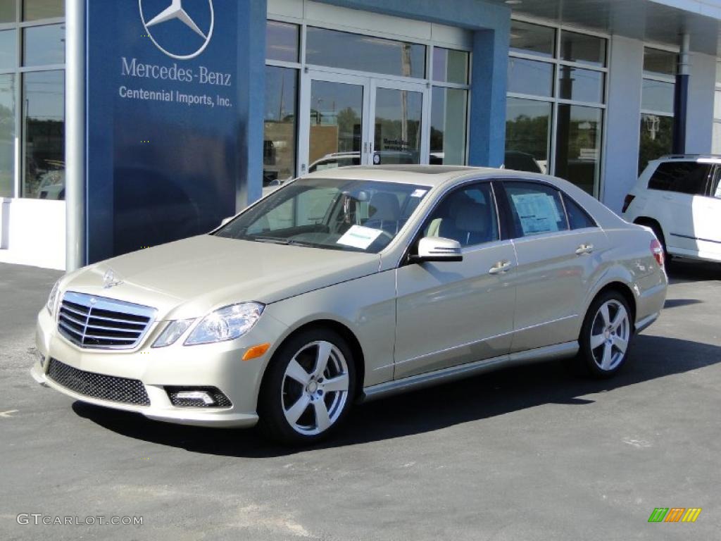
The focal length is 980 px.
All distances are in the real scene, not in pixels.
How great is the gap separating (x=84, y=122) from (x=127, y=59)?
70cm

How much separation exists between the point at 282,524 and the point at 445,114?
472 inches

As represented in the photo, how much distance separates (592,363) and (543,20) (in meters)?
10.9

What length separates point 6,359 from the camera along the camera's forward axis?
762cm

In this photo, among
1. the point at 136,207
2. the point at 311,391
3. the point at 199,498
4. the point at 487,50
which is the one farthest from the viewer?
the point at 487,50

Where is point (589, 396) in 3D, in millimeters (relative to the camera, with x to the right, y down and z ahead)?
(1639, 899, 7012)

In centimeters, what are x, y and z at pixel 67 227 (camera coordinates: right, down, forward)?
(-237, -35, 794)

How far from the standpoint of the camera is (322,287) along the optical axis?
5496mm

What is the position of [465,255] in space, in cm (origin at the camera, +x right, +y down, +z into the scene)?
(68, -10, 634)

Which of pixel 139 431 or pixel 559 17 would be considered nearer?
pixel 139 431

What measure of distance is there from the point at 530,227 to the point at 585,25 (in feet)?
38.2

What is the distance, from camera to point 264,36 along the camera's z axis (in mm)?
12117

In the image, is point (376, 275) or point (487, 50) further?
point (487, 50)

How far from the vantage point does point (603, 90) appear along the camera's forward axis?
61.4 feet

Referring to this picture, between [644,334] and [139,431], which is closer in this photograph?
[139,431]

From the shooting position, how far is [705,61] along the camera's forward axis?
21.0 m

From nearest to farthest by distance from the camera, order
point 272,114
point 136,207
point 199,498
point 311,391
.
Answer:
1. point 199,498
2. point 311,391
3. point 136,207
4. point 272,114

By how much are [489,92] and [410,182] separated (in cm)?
934

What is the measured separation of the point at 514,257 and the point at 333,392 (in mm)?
1735

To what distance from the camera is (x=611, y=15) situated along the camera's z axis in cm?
1647

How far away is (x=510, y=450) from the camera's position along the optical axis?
5590 mm

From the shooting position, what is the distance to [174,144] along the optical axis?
8.69 meters

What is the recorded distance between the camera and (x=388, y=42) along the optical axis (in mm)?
14523
